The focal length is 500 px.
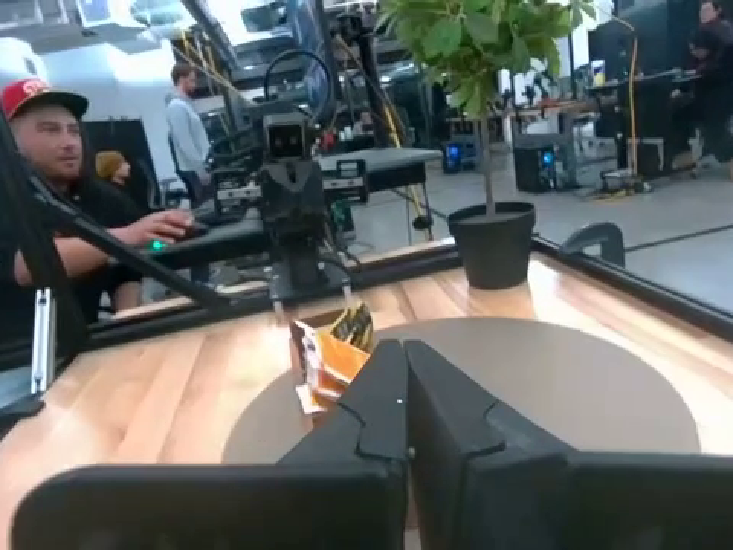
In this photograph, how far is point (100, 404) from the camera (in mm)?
558

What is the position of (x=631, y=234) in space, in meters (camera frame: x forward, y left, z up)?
(3.428, -1.822, 0.278)

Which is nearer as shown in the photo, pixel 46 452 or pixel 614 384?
pixel 614 384

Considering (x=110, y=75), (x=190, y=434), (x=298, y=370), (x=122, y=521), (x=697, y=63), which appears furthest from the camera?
(x=110, y=75)

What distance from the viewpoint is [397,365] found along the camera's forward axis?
0.296ft

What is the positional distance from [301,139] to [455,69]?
21.2 centimetres

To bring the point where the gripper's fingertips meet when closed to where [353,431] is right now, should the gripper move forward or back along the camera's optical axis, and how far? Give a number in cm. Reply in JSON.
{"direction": "back", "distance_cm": 4.4}

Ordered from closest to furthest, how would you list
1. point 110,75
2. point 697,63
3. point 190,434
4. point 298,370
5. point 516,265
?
point 190,434, point 298,370, point 516,265, point 697,63, point 110,75

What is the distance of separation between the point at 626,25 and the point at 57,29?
510.4 centimetres

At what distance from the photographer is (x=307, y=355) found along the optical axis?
38.2 centimetres

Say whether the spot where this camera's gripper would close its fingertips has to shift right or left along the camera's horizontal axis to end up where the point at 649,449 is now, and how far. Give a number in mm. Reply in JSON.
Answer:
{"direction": "right", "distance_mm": 189}

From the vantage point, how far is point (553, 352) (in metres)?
0.488

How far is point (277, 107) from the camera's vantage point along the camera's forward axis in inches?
24.20

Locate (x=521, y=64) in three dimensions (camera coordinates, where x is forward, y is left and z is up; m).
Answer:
(0.561, -0.175, 0.237)

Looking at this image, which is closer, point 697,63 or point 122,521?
point 122,521

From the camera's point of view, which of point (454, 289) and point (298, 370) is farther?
point (454, 289)

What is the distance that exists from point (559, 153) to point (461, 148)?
3.197 feet

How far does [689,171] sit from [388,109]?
4.260m

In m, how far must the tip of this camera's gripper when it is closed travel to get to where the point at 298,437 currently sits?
0.350

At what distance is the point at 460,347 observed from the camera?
0.533 meters

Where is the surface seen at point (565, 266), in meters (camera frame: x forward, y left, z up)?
(0.708, -0.283, 0.012)

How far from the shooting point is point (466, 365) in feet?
1.628

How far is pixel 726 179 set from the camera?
4.319m

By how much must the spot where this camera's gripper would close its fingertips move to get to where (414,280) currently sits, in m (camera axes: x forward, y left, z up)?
(0.661, -0.066, 0.011)

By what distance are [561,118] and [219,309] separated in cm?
513.8

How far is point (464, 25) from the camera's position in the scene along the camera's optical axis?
1.771 feet

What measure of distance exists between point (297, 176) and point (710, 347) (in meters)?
0.448
